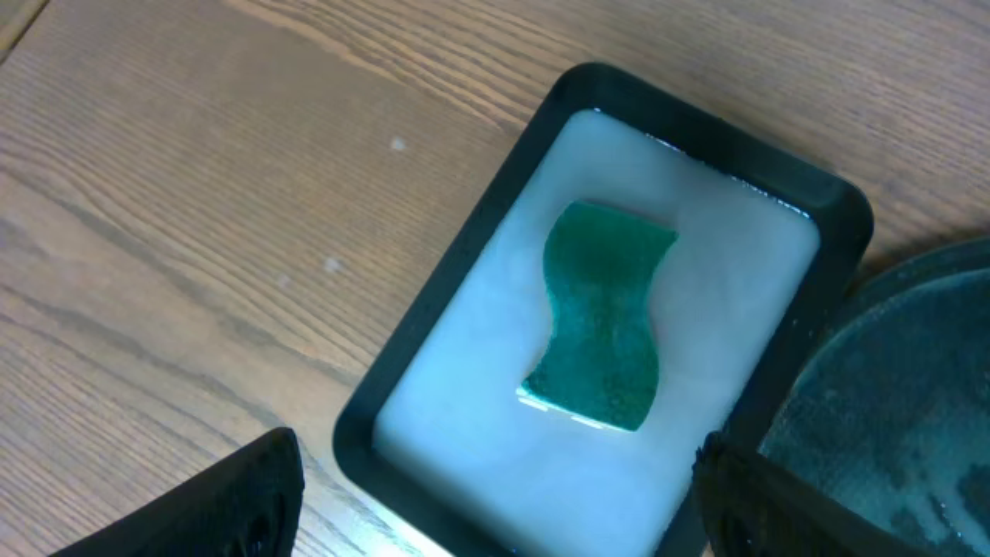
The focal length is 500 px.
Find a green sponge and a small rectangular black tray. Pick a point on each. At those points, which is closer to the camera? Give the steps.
Green sponge: pixel (593, 378), depth ≈ 26.2 cm
Small rectangular black tray: pixel (596, 85), depth ≈ 29.7 cm
Depths: 26.2 < 29.7
Closer to the camera: green sponge
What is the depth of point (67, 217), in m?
0.35
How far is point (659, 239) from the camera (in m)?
0.28
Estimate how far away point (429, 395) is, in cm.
29.5
